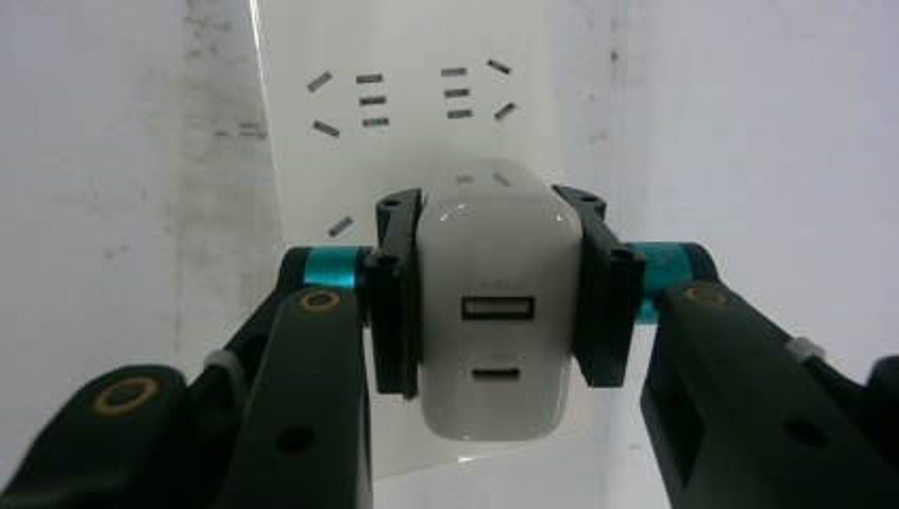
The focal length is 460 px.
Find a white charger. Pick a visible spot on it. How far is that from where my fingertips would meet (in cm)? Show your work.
Where the fingertips would meet: at (485, 281), depth ≈ 11.2 cm
White charger: at (497, 238), depth ≈ 8.7 cm
Ahead = object depth - fingertip depth = 8.7 - 11.2 = -2.5 cm
Right of the fingertips ≈ 0.0 cm
Down from the fingertips ≈ -0.9 cm
Distance = √(ahead² + right² + down²) = √((-2.5)² + 0.0² + (-0.9)²) = 2.7 cm
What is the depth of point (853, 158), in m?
0.200
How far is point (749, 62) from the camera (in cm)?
19.0
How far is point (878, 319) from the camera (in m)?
0.204
